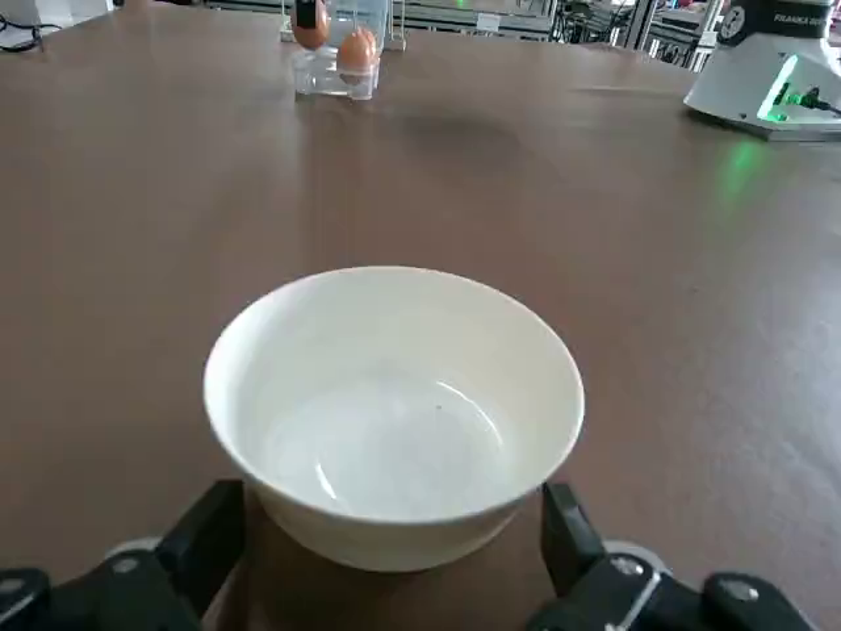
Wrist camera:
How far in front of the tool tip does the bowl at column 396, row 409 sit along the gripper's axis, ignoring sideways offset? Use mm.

Approximately 42 millimeters.

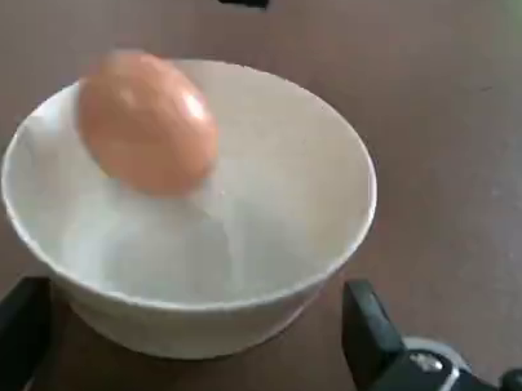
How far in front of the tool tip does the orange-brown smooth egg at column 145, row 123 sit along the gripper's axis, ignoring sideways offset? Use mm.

Approximately 19 millimeters.

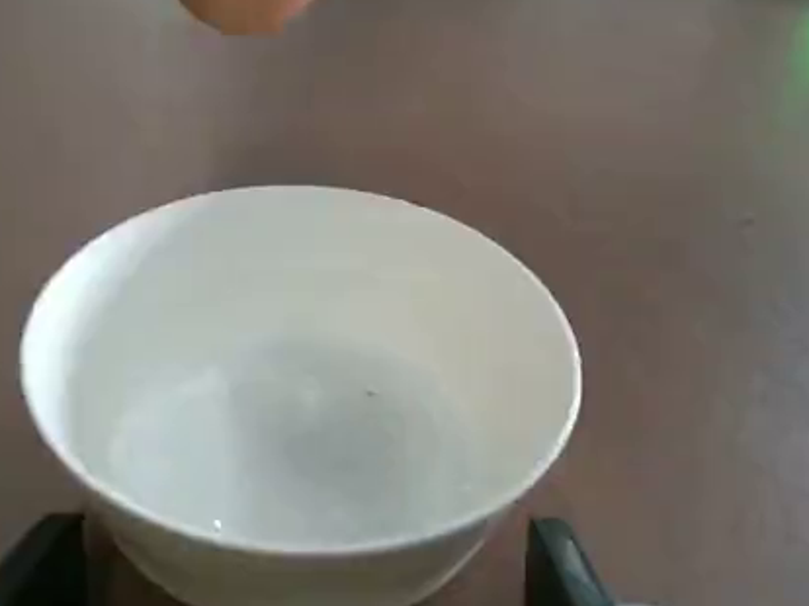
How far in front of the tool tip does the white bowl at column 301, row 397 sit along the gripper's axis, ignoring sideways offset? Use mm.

Approximately 40 millimeters.

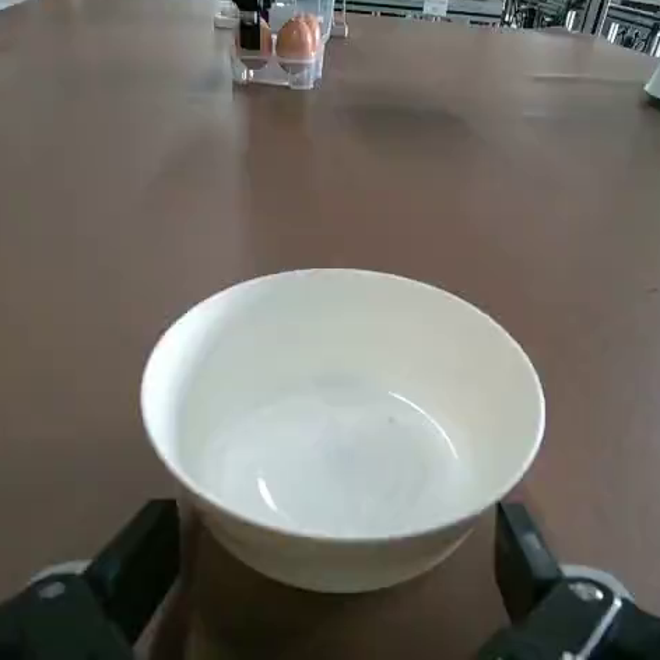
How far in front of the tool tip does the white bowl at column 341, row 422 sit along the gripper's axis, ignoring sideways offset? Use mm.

Approximately 38 millimeters.

